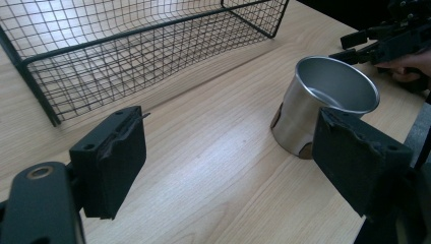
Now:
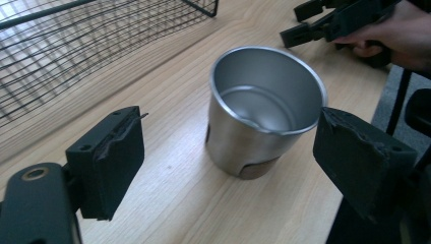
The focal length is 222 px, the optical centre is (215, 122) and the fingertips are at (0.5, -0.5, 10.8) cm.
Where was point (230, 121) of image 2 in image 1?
[309, 100]
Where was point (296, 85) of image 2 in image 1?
[352, 89]
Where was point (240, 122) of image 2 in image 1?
[318, 100]
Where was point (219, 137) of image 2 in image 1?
[291, 118]
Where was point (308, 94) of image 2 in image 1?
[362, 94]
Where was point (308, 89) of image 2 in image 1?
[362, 91]
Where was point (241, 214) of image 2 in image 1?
[300, 181]
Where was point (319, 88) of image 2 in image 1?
[373, 90]
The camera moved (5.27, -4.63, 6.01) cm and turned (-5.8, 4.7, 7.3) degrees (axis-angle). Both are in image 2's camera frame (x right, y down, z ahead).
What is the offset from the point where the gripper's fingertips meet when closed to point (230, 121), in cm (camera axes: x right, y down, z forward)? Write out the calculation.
Same point in image 1: (309, 100)
Lens distortion: small
With the camera's turn undone = (309, 100) rotated by (5.8, -4.7, -7.3) degrees = (285, 68)
Parallax in x = 285 - 230 = 55 px
Pixels from centre = 285 - 215 = 70 px
Depth = (focal length * move right - pixels from centre * move ahead) / parallax = (222 * 5.27 - 70 * 6.01) / 55 = (1169.94 - 420.7) / 55 = 749.24 / 55 = 13.6 cm
Right of the camera = (x - centre x) * depth / focal length = (230 - 215) * 13.6 / 222 = 0.9 cm
Down from the camera = (y - centre y) * depth / focal length = (121 - 122) * 13.6 / 222 = -0.1 cm
From the fingertips = (right, down, depth) - fingertips = (0.9, -0.1, 13.6) - (0.5, -0.5, 10.8) = (0.4, 0.4, 2.8) cm
Between the fingers? no
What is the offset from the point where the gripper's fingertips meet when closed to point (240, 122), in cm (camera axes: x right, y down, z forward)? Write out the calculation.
Same point in image 1: (318, 100)
Lens distortion: small
With the camera's turn undone = (318, 100) rotated by (5.8, -4.7, -7.3) degrees = (293, 67)
Parallax in y = 67 - 122 = -55 px
Pixels from centre = 67 - 122 = -55 px
Depth = (focal length * move down - pixels from centre * move ahead) / parallax = (222 * (-4.63) - (-55) * 6.01) / (-55) = (-1027.86 - (-330.55)) / (-55) = -697.31 / (-55) = 12.7 cm
Right of the camera = (x - centre x) * depth / focal length = (240 - 215) * 12.7 / 222 = 1.4 cm
Down from the camera = (y - centre y) * depth / focal length = (122 - 122) * 12.7 / 222 = 0.0 cm
From the fingertips = (right, down, depth) - fingertips = (1.4, 0.0, 12.7) - (0.5, -0.5, 10.8) = (0.9, 0.5, 1.9) cm
Between the fingers? no
